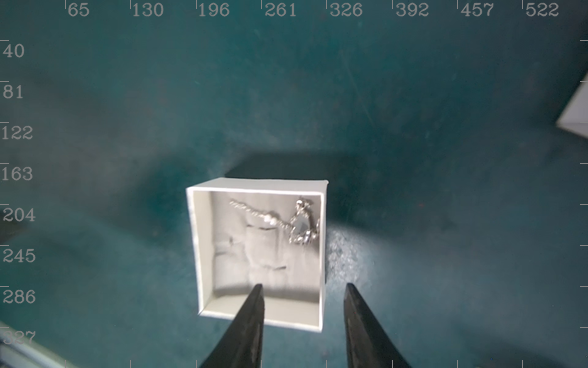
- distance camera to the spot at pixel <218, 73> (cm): 13.2
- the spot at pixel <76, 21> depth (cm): 14.6
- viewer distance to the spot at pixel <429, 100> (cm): 11.3
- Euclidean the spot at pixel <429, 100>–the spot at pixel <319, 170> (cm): 7.0
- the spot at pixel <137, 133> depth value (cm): 15.1
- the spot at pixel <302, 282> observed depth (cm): 13.5
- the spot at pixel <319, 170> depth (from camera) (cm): 13.0
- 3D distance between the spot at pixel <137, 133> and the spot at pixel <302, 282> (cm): 15.4
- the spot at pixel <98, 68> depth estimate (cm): 14.8
